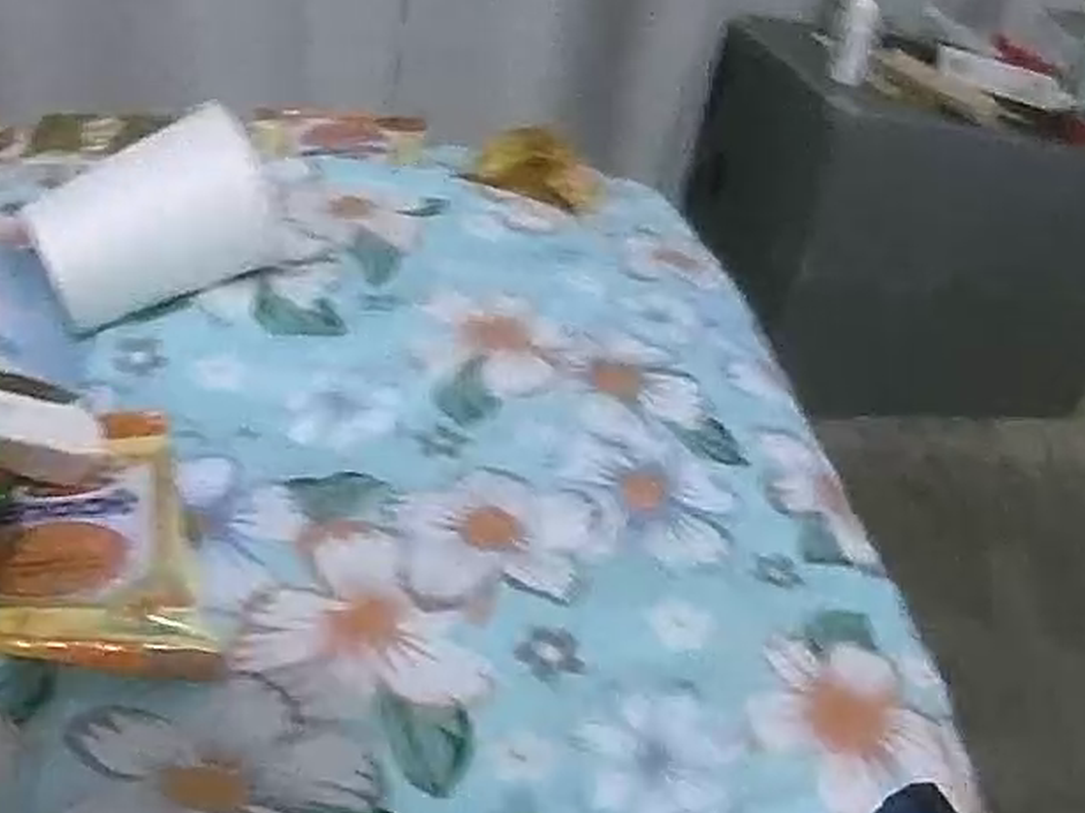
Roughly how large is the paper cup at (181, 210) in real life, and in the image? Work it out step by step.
Real size: about 8.5 cm
Edge pixels: (48, 272), (264, 173)
Size in pixels = sqrt((264 - 48)^2 + (272 - 173)^2) = 238 px
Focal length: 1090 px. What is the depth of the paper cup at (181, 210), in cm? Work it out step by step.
Distance from the camera = focal length * real size / size in pixels = 1090 * 8.5 / 238 = 38.9 cm
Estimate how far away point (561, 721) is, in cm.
27.8
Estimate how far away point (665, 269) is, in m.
0.480
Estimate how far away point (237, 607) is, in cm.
29.7
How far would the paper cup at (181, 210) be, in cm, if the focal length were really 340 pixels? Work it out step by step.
Distance from the camera = focal length * real size / size in pixels = 340 * 8.5 / 238 = 12.1 cm
